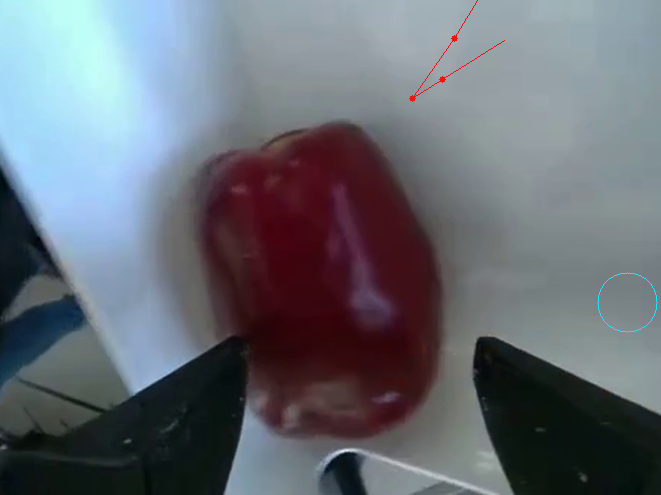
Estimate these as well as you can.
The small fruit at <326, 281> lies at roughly 108 mm from the camera.
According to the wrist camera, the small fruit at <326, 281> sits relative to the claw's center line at 16 mm up.
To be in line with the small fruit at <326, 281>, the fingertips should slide 8 mm left.
